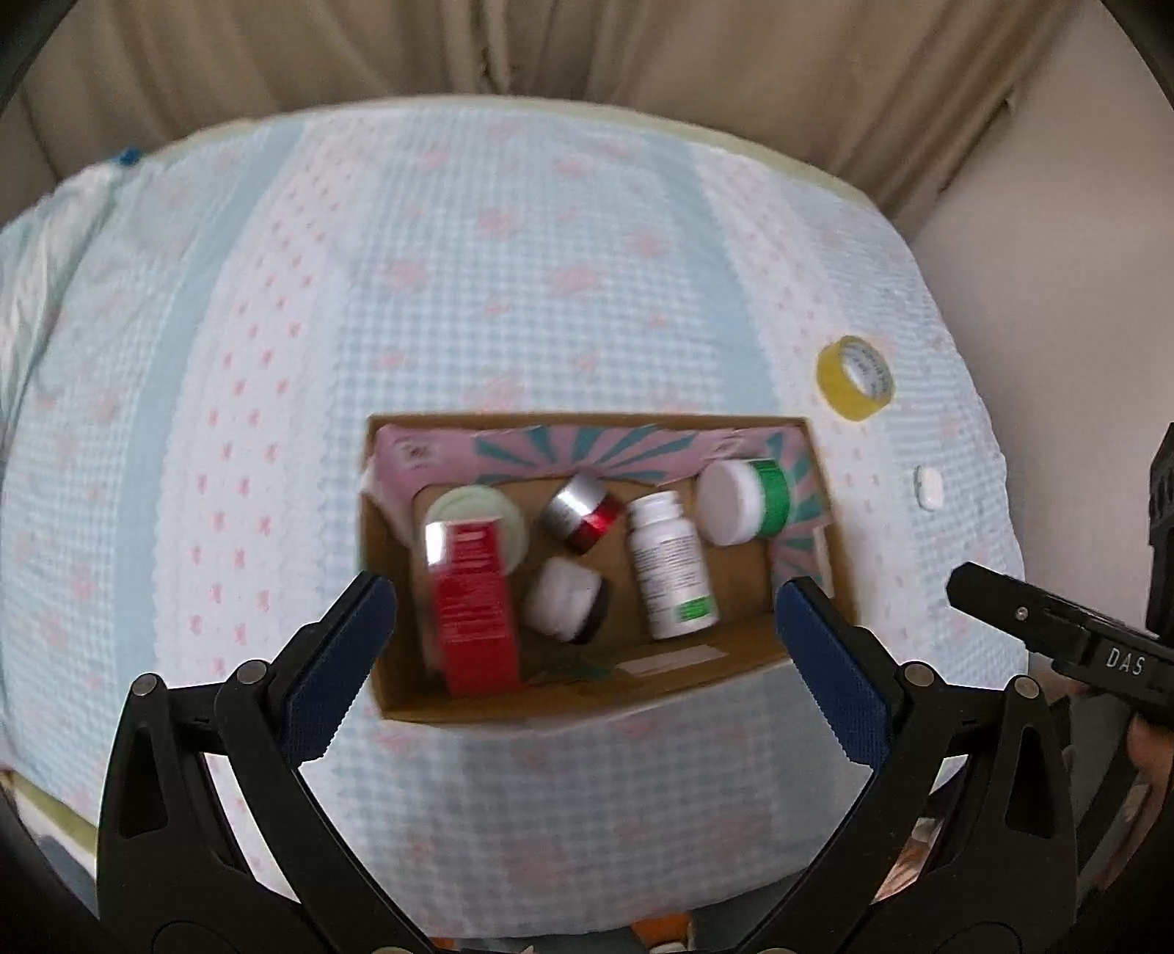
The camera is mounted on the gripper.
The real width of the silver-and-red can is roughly 4.8 cm.
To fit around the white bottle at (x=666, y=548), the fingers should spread 5.0 cm.
